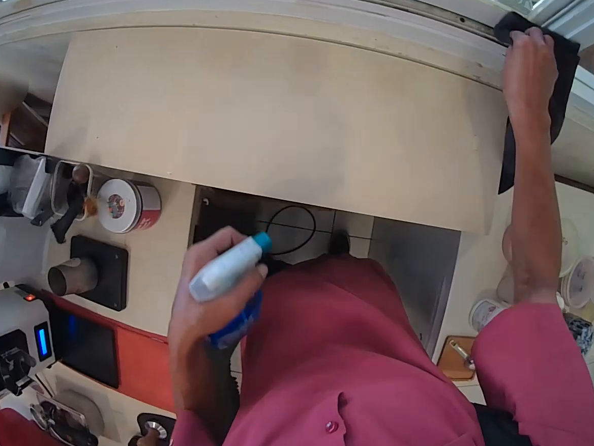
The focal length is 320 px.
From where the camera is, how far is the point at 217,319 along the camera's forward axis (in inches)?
11.43

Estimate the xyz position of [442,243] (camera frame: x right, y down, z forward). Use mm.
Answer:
(327, 50, 659)

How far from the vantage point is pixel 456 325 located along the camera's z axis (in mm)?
609

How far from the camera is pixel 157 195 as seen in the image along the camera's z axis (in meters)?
0.549

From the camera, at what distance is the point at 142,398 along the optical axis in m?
0.603

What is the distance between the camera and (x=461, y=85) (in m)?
0.408

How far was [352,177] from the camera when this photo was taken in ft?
1.433

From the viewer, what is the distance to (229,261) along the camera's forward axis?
299 millimetres

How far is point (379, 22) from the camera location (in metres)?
0.386

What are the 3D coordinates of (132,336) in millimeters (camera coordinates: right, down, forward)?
(-353, 249, 580)

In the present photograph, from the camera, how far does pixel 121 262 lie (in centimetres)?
54.7

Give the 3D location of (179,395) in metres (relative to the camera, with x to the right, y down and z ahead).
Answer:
(-0.147, 0.215, 0.327)
